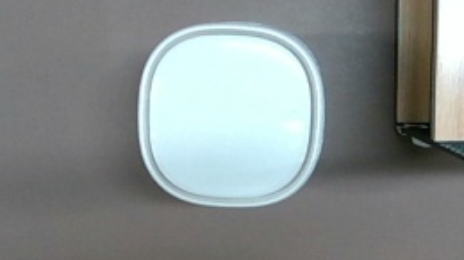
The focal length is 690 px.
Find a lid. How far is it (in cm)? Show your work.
Pixel: (231, 102)
Endpoints: (140, 114), (322, 114)
Size in the image = 322 − 140 = 182 px
Physical size ≈ 13.0 cm
Distance = focal length × physical size ÷ size in the image = 690 × 13.0 ÷ 182 = 49.3 cm
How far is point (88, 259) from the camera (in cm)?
65.2
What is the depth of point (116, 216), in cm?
64.4
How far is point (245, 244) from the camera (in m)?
0.648
